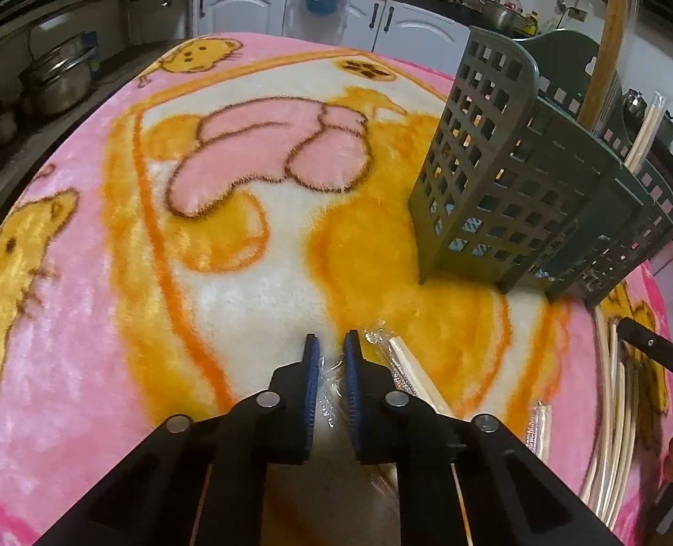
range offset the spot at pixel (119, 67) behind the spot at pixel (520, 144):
0.787 meters.
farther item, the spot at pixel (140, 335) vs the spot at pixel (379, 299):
The spot at pixel (379, 299).
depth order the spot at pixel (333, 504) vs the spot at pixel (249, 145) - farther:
The spot at pixel (249, 145).
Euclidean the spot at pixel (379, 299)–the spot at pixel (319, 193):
0.076 meters.
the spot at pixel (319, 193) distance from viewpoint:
0.171 meters.
